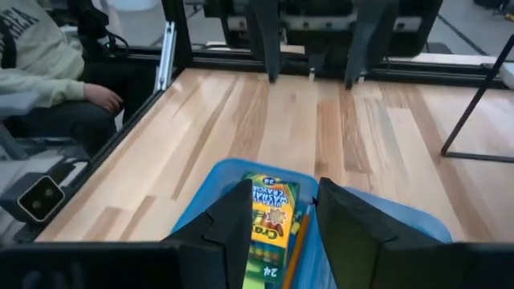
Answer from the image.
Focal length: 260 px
> The orange pencil: nearer than 0.08 meters to the end effector's fingertips?
No
> Does the hand's line of travel pass the yellow-green crayon box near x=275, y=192 at a distance of 0.045 meters or less?
No
> How much approach distance remains between the fingertips and the yellow-green crayon box?
0.158 meters
